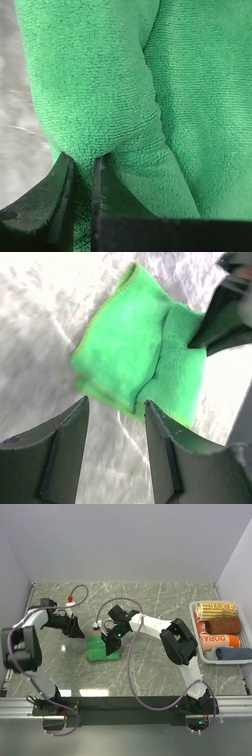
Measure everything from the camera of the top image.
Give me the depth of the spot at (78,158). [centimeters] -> 12.4 cm.
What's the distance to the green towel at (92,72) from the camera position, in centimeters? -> 12.0 cm.
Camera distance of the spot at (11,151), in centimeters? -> 20.3 cm.
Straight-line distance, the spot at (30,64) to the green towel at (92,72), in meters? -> 0.027 m.
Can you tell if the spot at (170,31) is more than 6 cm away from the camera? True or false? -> True.
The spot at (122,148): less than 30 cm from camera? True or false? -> True.
